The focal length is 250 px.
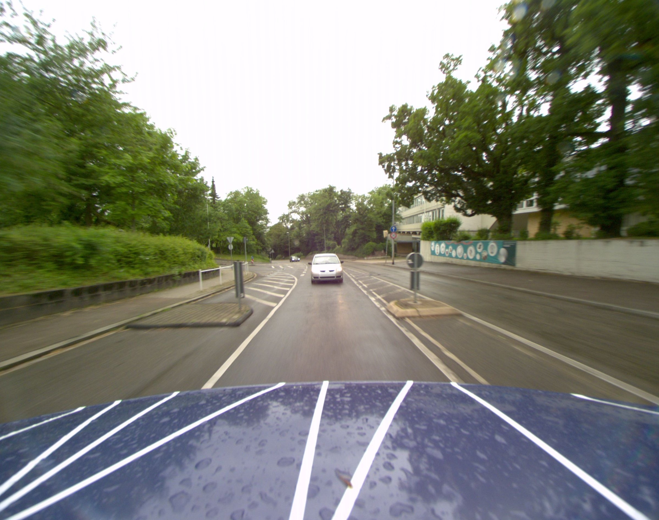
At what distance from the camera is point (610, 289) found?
834 centimetres

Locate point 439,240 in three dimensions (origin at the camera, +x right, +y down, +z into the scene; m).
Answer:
(10.54, -1.92, 23.99)

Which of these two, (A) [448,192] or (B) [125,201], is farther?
(A) [448,192]

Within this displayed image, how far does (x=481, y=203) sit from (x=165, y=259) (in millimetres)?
18707

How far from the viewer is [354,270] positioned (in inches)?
858

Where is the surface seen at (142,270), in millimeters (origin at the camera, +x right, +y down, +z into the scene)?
(-7463, 420, 9820)

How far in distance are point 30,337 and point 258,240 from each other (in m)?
54.8

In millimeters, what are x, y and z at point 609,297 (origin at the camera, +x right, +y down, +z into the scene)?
(7844, 1064, 7117)

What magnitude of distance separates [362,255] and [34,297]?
132 feet

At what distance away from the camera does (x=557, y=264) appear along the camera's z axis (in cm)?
1143

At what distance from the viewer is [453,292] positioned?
939 cm

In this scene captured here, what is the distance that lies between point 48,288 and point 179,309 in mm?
3106

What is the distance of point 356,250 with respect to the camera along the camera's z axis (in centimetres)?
4835

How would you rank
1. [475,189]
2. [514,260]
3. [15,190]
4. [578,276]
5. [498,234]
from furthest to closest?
[498,234], [475,189], [514,260], [578,276], [15,190]

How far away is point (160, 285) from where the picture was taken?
34.3 feet

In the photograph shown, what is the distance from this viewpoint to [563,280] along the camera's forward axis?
10.5m

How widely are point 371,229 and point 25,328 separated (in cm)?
4081

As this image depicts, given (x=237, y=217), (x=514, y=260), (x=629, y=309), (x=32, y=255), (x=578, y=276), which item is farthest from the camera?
(x=237, y=217)

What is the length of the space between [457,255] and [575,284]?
11.0 meters

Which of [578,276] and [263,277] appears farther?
[263,277]

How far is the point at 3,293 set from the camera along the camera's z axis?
218 inches

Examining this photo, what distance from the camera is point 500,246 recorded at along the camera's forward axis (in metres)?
15.3

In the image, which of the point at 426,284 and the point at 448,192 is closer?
the point at 426,284
